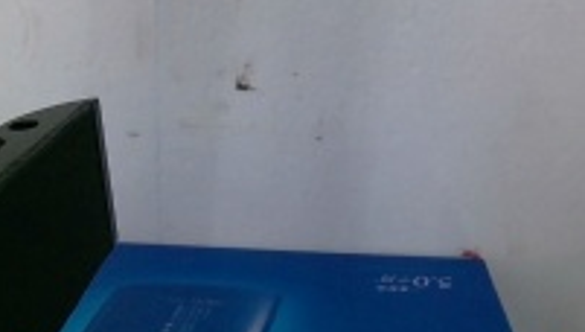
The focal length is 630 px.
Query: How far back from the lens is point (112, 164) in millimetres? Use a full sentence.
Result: The distance from the camera to point (112, 164) is 313 mm.
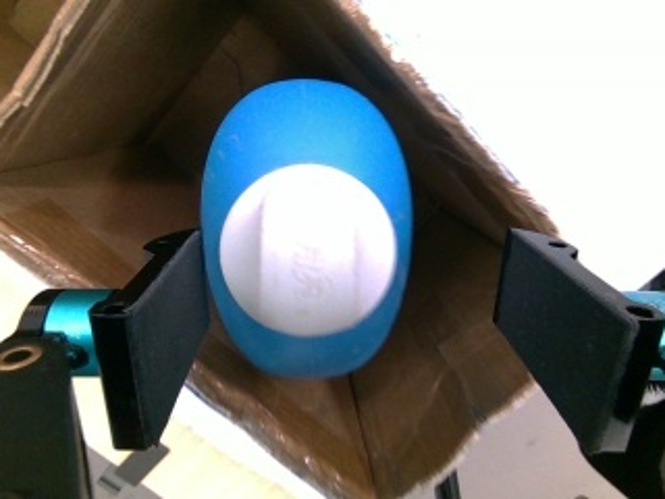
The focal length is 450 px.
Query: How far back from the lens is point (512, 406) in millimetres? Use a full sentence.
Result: The distance from the camera to point (512, 406) is 121 mm.
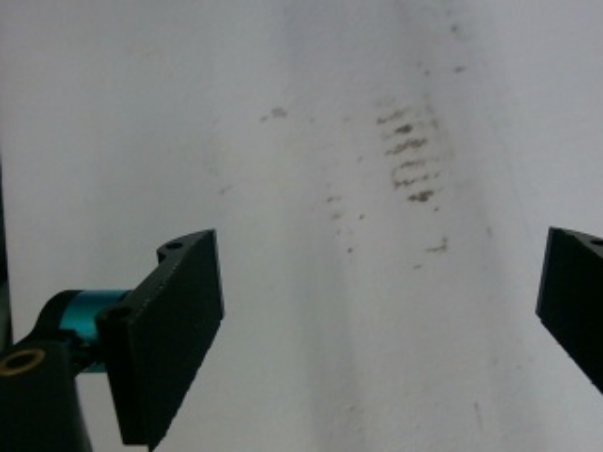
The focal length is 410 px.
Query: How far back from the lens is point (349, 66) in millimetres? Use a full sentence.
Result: The distance from the camera to point (349, 66) is 267 mm.
